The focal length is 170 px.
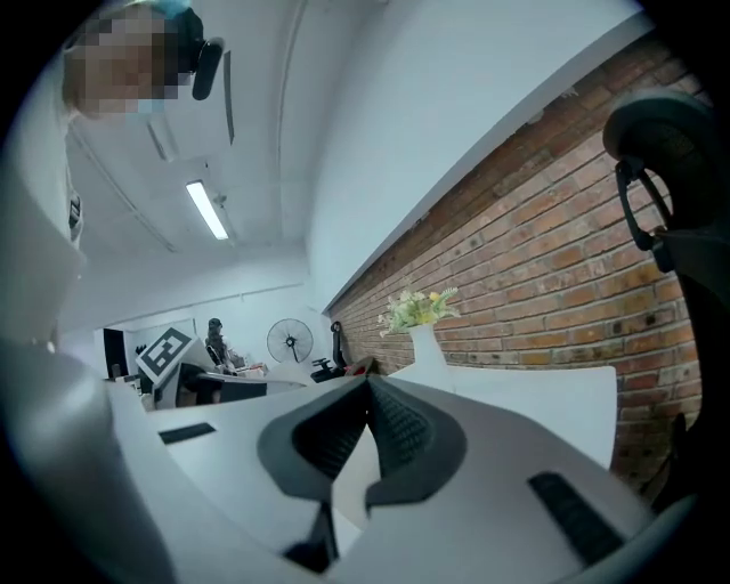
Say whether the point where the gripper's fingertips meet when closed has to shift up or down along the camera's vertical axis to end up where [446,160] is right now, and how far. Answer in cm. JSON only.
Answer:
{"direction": "up", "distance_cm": 51.0}

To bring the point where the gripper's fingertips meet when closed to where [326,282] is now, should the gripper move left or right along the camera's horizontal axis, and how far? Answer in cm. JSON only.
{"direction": "left", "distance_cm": 56.4}

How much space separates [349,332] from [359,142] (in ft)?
6.836

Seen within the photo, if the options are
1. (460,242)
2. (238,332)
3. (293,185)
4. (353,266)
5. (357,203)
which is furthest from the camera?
(238,332)

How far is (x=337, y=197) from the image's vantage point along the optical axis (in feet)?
4.710

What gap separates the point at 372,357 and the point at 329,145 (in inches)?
85.60

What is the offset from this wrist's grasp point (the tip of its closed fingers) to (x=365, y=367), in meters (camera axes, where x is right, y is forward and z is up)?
(-0.025, 1.557, -0.721)

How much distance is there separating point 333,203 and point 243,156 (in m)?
1.445

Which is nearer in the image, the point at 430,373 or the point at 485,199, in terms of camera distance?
the point at 430,373

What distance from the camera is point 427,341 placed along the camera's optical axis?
0.455 meters

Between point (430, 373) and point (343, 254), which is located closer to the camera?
point (430, 373)

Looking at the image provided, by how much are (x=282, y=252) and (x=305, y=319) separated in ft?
4.917

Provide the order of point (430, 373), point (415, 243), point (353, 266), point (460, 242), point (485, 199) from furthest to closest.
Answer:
point (353, 266) → point (415, 243) → point (460, 242) → point (485, 199) → point (430, 373)

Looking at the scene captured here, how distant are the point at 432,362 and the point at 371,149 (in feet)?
3.636

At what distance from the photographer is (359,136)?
90.4 cm

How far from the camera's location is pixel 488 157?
45.0 centimetres

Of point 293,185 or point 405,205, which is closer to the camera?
point 405,205

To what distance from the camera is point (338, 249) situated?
1631 mm

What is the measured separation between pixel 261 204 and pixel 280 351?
2516 millimetres

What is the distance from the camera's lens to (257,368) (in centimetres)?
229.1

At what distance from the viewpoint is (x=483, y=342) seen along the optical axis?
2.086ft

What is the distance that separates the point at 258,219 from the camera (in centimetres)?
263.9

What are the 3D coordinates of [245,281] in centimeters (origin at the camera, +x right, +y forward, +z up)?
(-239.8, 294.1, 20.7)

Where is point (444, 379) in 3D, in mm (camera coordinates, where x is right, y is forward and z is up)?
(209, 425, -243)

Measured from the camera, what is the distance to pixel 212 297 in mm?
2618

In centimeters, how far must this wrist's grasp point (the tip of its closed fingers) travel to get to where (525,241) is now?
64.7

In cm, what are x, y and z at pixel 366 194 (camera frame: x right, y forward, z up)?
(-1.3, 99.1, 60.8)
